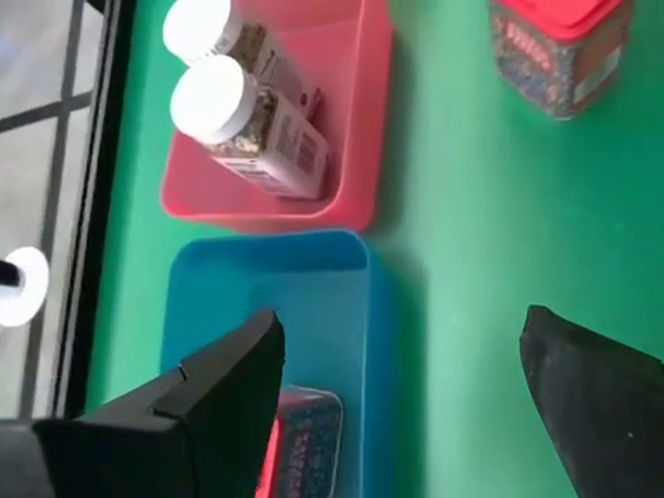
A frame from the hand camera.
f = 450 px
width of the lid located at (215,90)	4.5 cm
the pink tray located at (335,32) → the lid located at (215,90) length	16.3 cm
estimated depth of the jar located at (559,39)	20.4 cm
